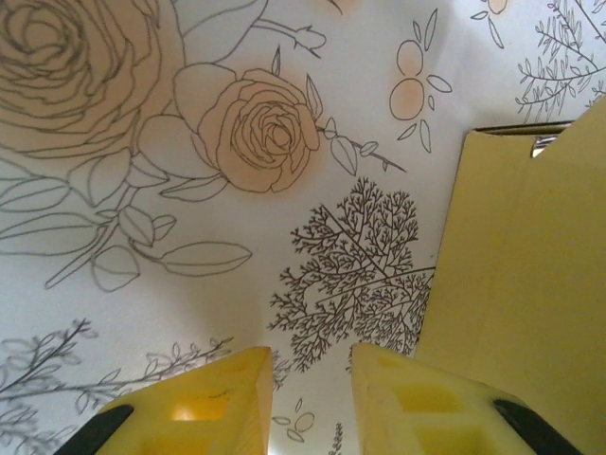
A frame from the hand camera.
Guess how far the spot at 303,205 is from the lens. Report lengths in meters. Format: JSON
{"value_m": 0.093}
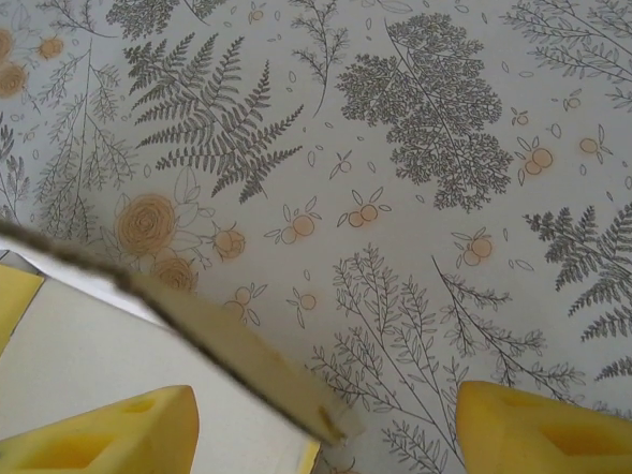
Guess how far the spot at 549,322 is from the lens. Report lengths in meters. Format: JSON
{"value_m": 0.198}
